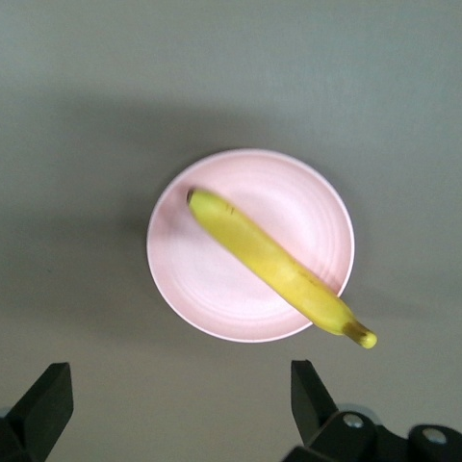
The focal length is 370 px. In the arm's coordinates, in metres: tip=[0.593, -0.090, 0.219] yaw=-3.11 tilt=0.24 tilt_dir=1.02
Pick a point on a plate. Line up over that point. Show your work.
Plate: pixel (214, 298)
Going straight down, the gripper lands at: (221, 228)
Error right in the picture ≈ -0.008 m
Error up in the picture ≈ -0.081 m
Picture right, in the arm's axes = (cos(yaw), sin(yaw)) = (cos(-3.11), sin(-3.11)) = (-1.000, -0.032)
Picture up, in the arm's axes = (-sin(yaw), cos(yaw)) = (0.032, -1.000)
Move = error right · picture right + error up · picture up = -0.008 · (-1.000, -0.032) + (-0.081) · (0.032, -1.000) = (0.005, 0.081) m
Target = tip + move = (0.593, -0.090) + (0.005, 0.081) = (0.598, -0.009) m
Length of the move = √(0.005² + 0.081²) = 0.081 m
Lined up to begin with (within 0.02 m)? 0.081 ≥ 0.02, so no
